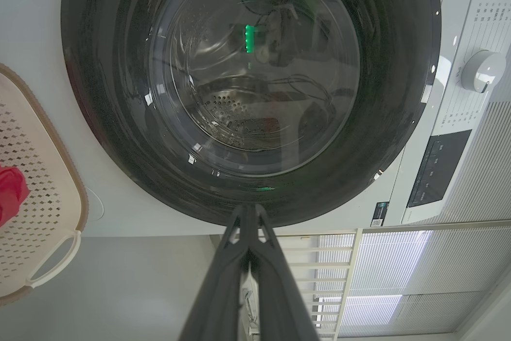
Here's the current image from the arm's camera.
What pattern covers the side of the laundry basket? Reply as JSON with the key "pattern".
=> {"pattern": "rows of small holes"}
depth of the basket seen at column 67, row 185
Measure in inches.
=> ~16.6 inches
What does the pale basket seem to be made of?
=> Plastic
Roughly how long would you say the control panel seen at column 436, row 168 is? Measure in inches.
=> ~5.8 inches
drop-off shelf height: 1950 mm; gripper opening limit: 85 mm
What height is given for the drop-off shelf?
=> The drop-off shelf height is given as 1950 mm.
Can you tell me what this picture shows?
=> A gripper points toward the round front of a white washing machine seen sideways, with a perforated basket holding something red at the left.
